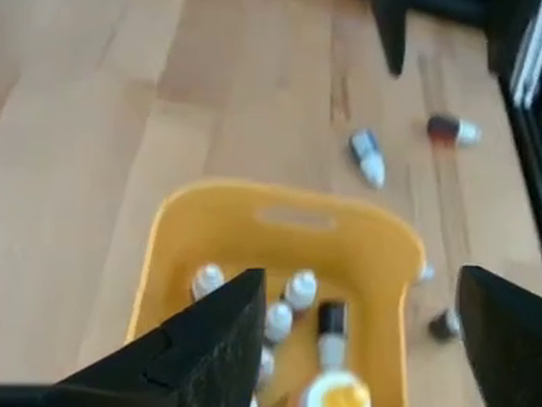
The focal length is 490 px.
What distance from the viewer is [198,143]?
0.37 m

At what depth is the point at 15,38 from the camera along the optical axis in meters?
0.39

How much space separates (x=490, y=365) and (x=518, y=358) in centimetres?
1.0

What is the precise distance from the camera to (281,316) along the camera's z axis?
26.4cm

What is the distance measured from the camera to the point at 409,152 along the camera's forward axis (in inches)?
16.26

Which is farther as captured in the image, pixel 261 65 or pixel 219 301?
pixel 261 65

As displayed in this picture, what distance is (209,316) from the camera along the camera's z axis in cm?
7.9

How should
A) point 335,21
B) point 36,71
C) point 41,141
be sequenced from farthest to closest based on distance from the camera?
point 335,21 → point 36,71 → point 41,141

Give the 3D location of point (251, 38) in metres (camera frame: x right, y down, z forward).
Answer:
(-0.017, -0.150, 0.447)

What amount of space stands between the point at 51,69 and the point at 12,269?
0.533 feet

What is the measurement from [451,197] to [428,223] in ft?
0.12

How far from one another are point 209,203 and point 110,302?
0.09m

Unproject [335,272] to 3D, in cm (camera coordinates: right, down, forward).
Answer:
(4.2, 4.4, 31.0)

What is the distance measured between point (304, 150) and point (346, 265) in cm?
12.0

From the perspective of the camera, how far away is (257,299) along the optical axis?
9.3 centimetres

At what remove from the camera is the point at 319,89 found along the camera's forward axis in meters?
0.43

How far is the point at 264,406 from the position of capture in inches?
10.87

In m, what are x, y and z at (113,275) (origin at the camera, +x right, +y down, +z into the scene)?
(-0.095, 0.044, 0.305)

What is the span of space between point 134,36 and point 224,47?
2.93 inches

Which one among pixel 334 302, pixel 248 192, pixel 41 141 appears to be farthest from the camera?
pixel 41 141

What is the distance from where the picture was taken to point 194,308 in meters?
0.08

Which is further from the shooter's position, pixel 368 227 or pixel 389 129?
pixel 389 129
